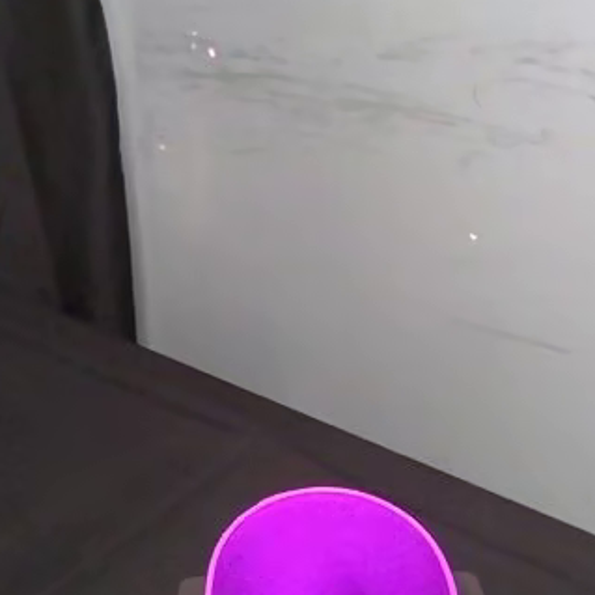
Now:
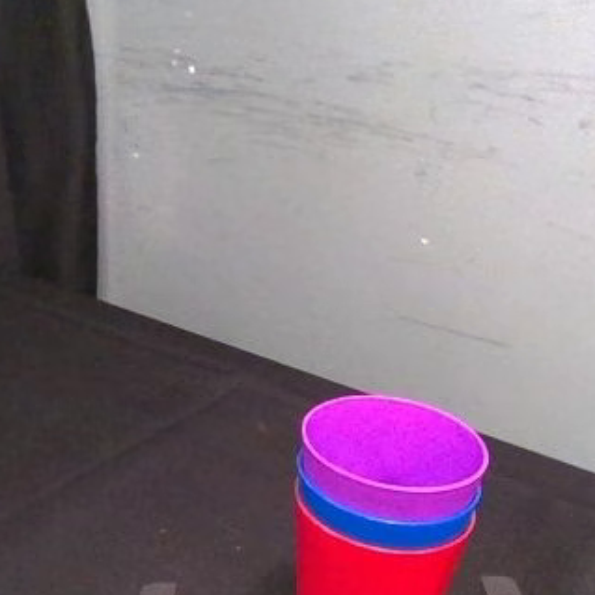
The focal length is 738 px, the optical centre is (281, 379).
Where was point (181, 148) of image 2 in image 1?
[207, 139]
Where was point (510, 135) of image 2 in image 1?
[567, 116]
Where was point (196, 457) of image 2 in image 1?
[188, 559]
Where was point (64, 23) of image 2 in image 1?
[74, 12]
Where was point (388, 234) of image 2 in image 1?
[432, 229]
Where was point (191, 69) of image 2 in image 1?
[211, 53]
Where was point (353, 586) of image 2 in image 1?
out of view
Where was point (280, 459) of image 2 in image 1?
hidden
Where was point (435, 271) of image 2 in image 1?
[486, 270]
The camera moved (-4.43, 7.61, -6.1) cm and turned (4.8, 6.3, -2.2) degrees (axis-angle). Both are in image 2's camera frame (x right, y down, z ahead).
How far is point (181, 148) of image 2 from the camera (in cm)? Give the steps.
Match in image 1: (207, 139)
Lens distortion: small
Without the rotation = (207, 139) rotated by (-4.8, -6.3, 2.2) degrees = (135, 198)
Shift in y = 198 - 148 = 50 px
Pixels from centre = 198 - 379 = -181 px
Depth = (focal length · move down - pixels from centre · move ahead) / shift = (738 · 7.61 - (-181) · (-6.1)) / 50 = (5616.18 - 1104.1) / 50 = 4512.08 / 50 = 90.2 cm
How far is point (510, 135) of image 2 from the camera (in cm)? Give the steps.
Match in image 1: (567, 116)
Lens distortion: small
Without the rotation = (567, 116) rotated by (-4.8, -6.3, 2.2) degrees = (479, 201)
Shift in y = 201 - 135 = 66 px
Pixels from centre = 201 - 379 = -178 px
Depth = (focal length · move down - pixels from centre · move ahead) / shift = (738 · 7.61 - (-178) · (-6.1)) / 66 = (5616.18 - 1085.8) / 66 = 4530.38 / 66 = 68.6 cm
